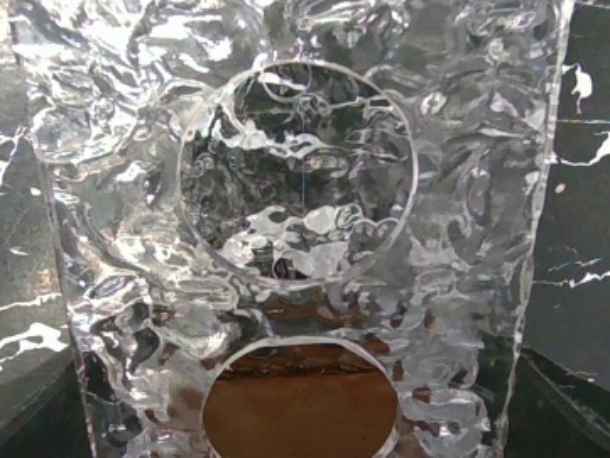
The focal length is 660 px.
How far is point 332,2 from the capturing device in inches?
3.38

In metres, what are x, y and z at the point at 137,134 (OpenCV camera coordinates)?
(-0.023, -0.013, 0.091)

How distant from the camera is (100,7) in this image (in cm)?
8.5

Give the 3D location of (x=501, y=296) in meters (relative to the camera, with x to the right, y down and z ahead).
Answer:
(0.031, 0.011, 0.102)

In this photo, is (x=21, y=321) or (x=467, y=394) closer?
(x=467, y=394)

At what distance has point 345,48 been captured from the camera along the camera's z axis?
88 millimetres

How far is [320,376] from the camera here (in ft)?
0.341

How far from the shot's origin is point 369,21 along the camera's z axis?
8.7 centimetres

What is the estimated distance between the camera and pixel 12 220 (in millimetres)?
172

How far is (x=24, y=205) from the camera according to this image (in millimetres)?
171

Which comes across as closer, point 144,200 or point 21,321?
point 144,200

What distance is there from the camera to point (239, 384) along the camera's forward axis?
10.4cm

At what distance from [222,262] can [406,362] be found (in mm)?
33

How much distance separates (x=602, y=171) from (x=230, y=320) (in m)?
0.129

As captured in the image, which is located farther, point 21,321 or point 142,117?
point 21,321

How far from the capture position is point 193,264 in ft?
0.320

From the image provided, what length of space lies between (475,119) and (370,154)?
15 mm

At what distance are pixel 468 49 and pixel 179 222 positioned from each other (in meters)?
0.046

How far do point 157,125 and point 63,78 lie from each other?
0.045 feet

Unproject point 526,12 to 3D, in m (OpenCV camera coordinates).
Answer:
(0.029, -0.028, 0.087)

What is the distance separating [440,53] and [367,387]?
5.2 cm
